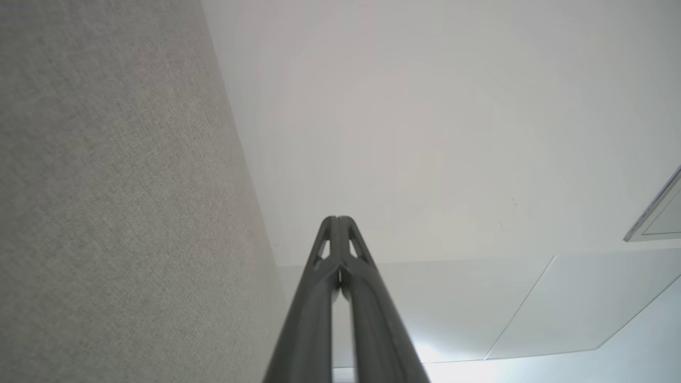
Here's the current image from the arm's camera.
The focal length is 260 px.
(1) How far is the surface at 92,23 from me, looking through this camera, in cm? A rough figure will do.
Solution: 15 cm or so.
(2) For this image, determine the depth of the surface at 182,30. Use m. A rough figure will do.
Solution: It's about 0.25 m away.
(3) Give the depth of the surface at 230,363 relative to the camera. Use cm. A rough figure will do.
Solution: It's about 31 cm away.
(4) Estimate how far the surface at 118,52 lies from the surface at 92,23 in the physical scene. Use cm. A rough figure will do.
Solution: About 2 cm, straight-line.
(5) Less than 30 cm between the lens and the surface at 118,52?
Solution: Yes
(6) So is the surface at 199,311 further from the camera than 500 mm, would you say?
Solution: No
